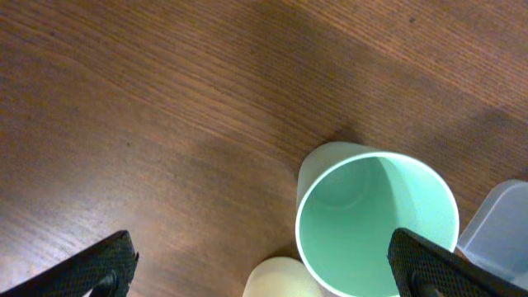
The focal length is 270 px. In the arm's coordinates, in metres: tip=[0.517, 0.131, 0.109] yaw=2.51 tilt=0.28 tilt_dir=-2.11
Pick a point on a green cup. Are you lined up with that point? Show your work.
Green cup: pixel (371, 192)
Going straight down, the gripper lands at: (268, 166)
Gap right in the picture ≈ 0.078 m
Gap up in the picture ≈ -0.016 m
Picture right, in the arm's axes = (cos(yaw), sin(yaw)) = (cos(2.51), sin(2.51)) = (-0.807, 0.590)
Picture up, in the arm's axes = (-sin(yaw), cos(yaw)) = (-0.590, -0.807)
Move = gap right × picture right + gap up × picture up = 0.078 × (-0.807, 0.590) + (-0.016) × (-0.590, -0.807) = (-0.054, 0.059) m
Goal = tip + move = (0.517, 0.131) + (-0.054, 0.059) = (0.463, 0.190) m
Length of the move = √((-0.054)² + 0.059²) = 0.080 m
Lined up (within 0.02 m)? 0.080 ≥ 0.02, so no
